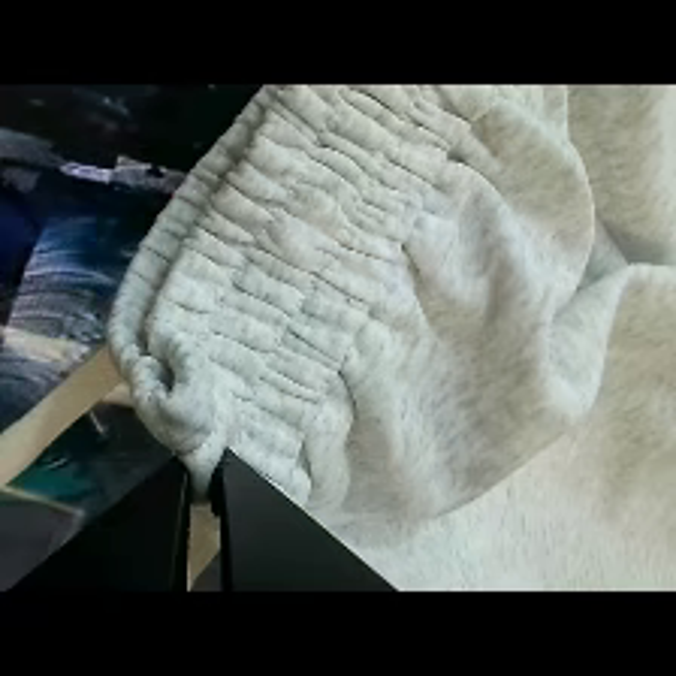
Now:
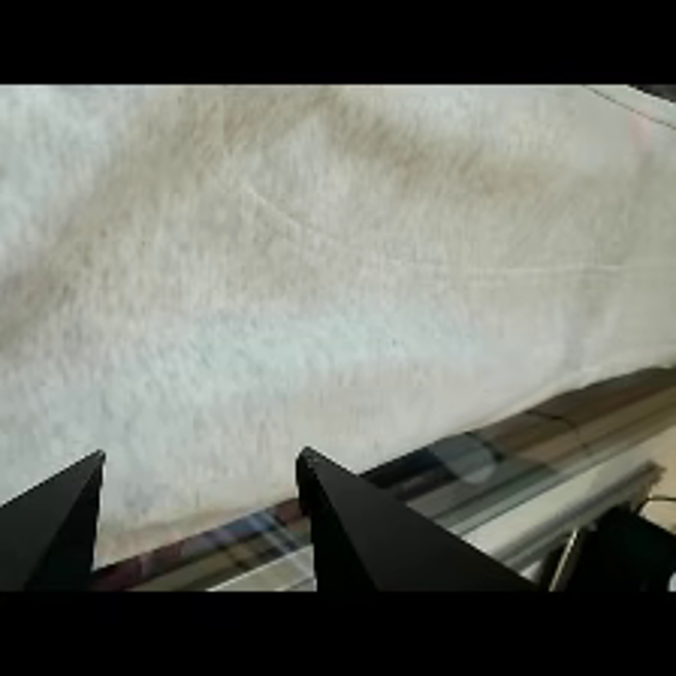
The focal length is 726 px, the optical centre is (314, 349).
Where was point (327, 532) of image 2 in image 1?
on the gripper
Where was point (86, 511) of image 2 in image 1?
on the gripper
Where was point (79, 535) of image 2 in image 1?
on the gripper
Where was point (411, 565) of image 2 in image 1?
on the gripper
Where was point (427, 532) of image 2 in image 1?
on the gripper
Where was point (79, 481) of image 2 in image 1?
on the gripper
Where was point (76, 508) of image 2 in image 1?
on the gripper
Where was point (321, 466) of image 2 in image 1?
on the gripper
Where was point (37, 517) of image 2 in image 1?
on the gripper
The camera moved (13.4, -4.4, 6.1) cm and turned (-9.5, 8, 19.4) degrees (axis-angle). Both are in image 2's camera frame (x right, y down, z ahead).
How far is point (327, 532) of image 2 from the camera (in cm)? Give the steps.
In image 1: it moves with the camera, so can't triangulate
Estimated depth ≈ 14.1 cm
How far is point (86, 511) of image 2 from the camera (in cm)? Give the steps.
In image 1: it moves with the camera, so can't triangulate
Estimated depth ≈ 14.2 cm
